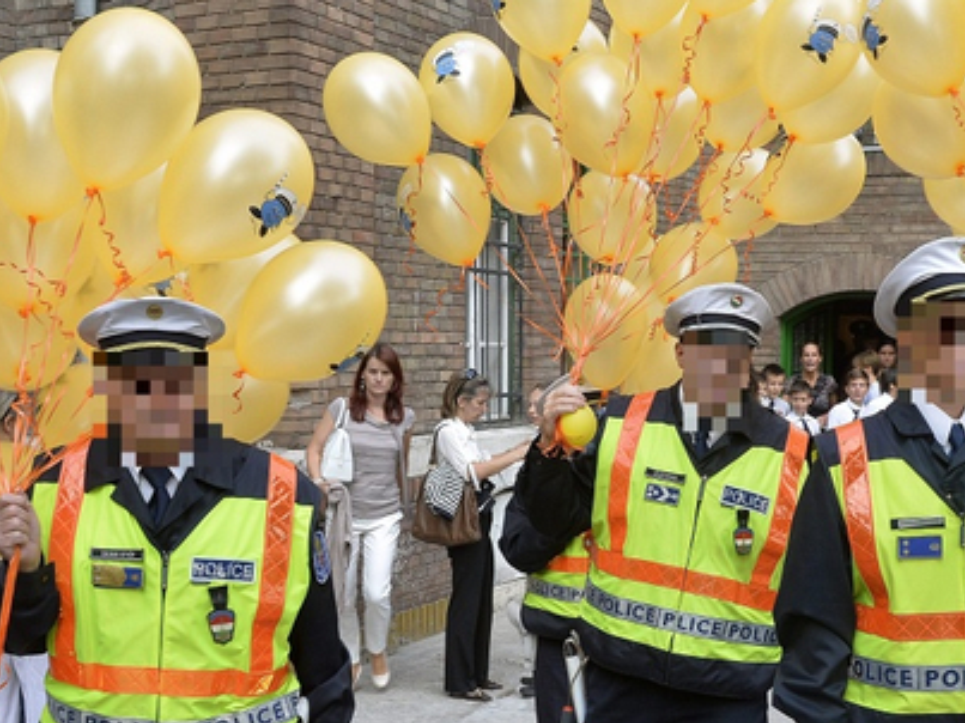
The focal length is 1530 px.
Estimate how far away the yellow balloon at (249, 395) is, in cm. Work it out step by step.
Edges: (232, 350), (232, 438)
Physical size ≈ 24.4 cm
Size in the image = 438 - 350 = 88 px
Distance = focal length · physical size / size in the image = 1530 · 24.4 / 88 = 424.2 cm
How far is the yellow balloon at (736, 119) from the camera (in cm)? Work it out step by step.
Edges: (706, 140), (769, 110)
Physical size ≈ 27.9 cm
Size in the image = √((769 - 706)² + (140 - 110)²) = 70 px
Distance = focal length · physical size / size in the image = 1530 · 27.9 / 70 = 609.8 cm
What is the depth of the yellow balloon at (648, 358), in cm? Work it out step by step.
Edges: (624, 376), (680, 376)
Physical size ≈ 22.8 cm
Size in the image = 680 - 624 = 56 px
Distance = focal length · physical size / size in the image = 1530 · 22.8 / 56 = 622.9 cm
